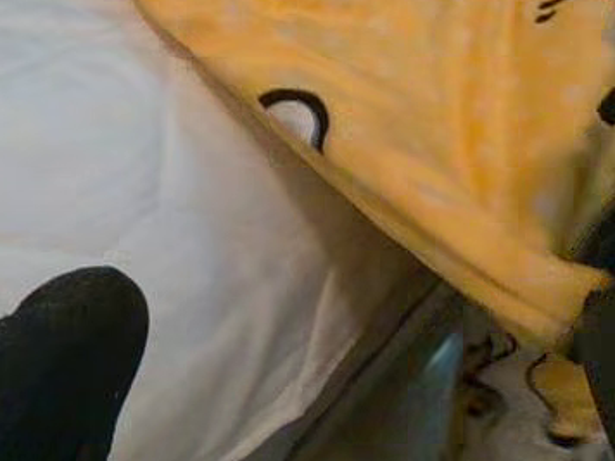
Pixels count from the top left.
Along the viewing direction, how far away is the spot at (x=368, y=76) (centimeters)?

31.7

At what distance from the camera does the spot at (x=30, y=12) appear (centimeters)?

33.6

What's the depth of the spot at (x=59, y=342) in this frame (centimeters)?

7.7

